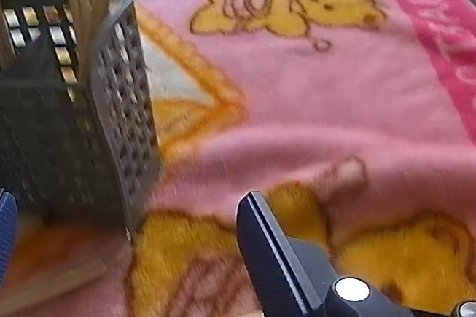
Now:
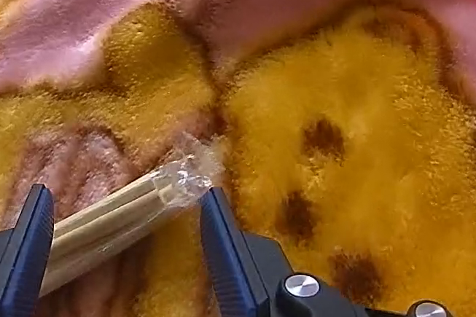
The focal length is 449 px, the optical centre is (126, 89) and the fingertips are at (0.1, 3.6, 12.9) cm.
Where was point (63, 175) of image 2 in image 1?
[221, 284]
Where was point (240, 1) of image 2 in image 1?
[358, 197]
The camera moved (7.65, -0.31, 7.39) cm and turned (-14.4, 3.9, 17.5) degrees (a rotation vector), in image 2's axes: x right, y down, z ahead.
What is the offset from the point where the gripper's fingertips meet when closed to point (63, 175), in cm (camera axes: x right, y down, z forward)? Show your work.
Same point in image 1: (221, 284)
Lens distortion: too large to triangulate
Depth by eye ~ 15.9 cm
Right of the camera = (x - centre x) * depth / focal length = (63 - 126) * 15.9 / 449 = -2.2 cm
Down from the camera = (y - centre y) * depth / focal length = (175 - 89) * 15.9 / 449 = 3.0 cm
From the fingertips = (right, down, depth) - fingertips = (-2.2, 3.0, 15.9) - (0.1, 3.6, 12.9) = (-2.3, -0.6, 3.0) cm
Would the fingertips close on that exact spot? no
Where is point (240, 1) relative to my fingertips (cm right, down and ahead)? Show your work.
Same point in image 1: (358, 197)
Lens distortion: too large to triangulate
Depth by eye ~ 16.4 cm
Right of the camera ~ 4.3 cm
Down from the camera ~ -3.4 cm
From the fingertips = (right, down, depth) - fingertips = (4.3, -3.4, 16.4) - (0.1, 3.6, 12.9) = (4.2, -7.0, 3.5) cm
Would the fingertips close on that exact spot? no
